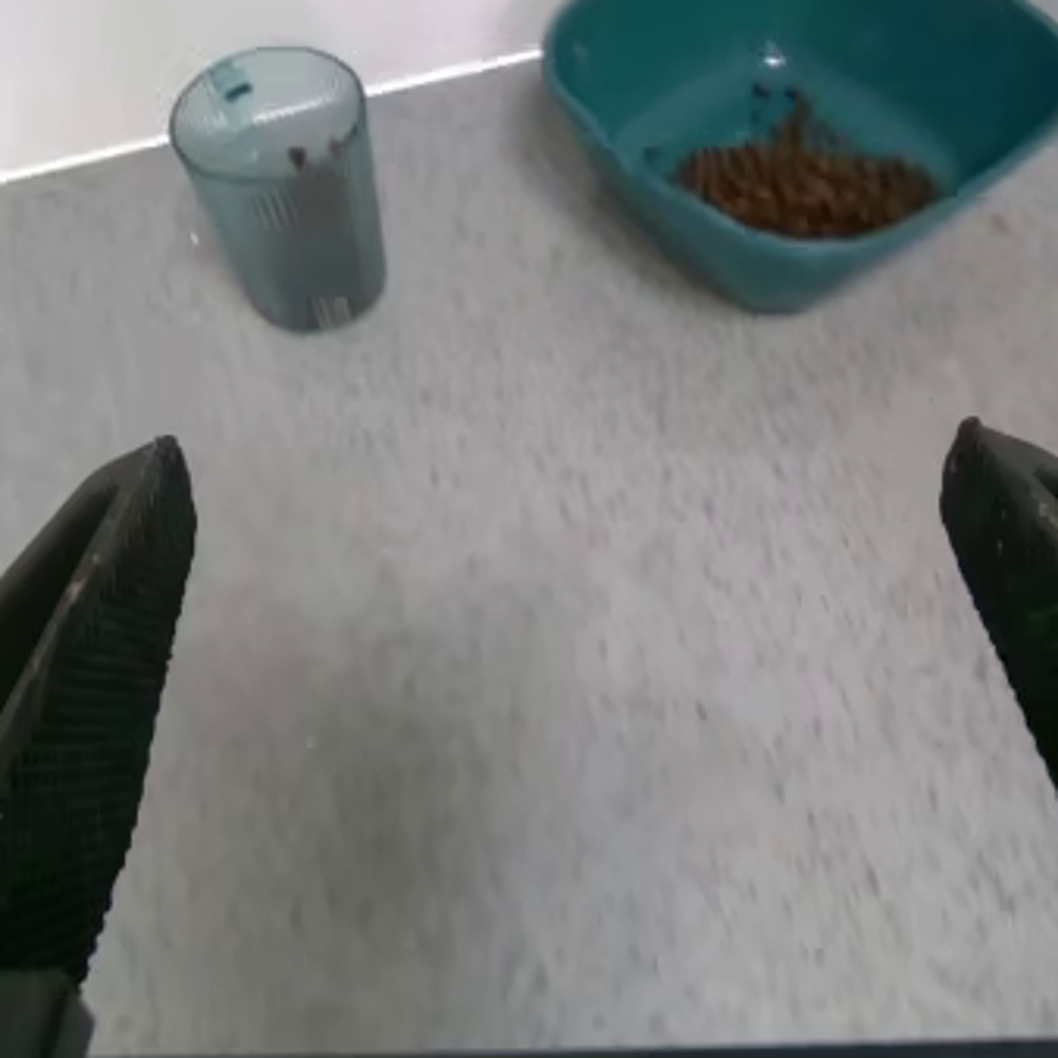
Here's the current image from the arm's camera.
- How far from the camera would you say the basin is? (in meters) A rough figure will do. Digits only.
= 0.47
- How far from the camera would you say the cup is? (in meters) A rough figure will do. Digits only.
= 0.41
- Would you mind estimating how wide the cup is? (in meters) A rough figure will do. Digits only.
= 0.08
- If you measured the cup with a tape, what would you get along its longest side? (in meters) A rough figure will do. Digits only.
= 0.13
